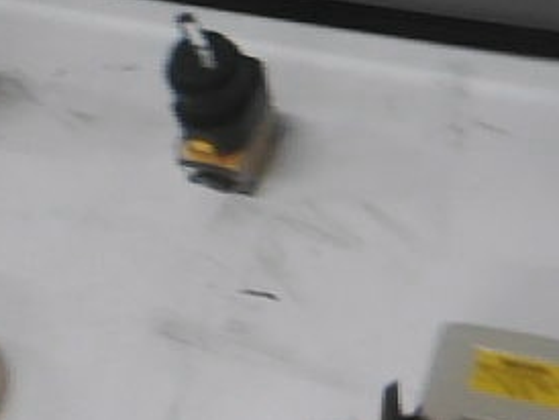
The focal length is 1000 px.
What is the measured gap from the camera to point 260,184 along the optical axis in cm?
40.4

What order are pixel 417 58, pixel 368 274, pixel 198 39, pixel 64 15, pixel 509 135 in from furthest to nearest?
pixel 64 15 → pixel 417 58 → pixel 509 135 → pixel 368 274 → pixel 198 39

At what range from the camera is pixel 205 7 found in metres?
0.463

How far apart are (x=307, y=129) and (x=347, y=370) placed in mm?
108

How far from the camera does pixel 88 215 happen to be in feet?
1.337

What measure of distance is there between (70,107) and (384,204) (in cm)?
14.4

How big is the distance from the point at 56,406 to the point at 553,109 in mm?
224

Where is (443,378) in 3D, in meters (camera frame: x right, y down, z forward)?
(0.049, 0.050, 0.295)

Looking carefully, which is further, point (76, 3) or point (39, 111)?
point (76, 3)

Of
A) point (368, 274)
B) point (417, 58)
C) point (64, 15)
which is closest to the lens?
point (368, 274)

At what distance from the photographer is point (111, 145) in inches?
16.70

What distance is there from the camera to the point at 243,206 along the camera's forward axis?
1.309ft

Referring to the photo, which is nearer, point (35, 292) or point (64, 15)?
point (35, 292)

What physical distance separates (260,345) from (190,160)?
79 millimetres

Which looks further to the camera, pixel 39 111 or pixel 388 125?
pixel 39 111

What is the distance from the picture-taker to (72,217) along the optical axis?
408mm

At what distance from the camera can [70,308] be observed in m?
0.386

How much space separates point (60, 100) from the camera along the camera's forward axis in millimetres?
440

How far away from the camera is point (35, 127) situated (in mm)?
435

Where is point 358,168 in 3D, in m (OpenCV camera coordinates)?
(0.031, -0.017, 0.401)

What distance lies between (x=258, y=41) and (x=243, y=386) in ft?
0.527

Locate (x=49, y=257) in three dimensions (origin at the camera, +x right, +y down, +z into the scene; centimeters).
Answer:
(-8.9, 1.9, 39.9)
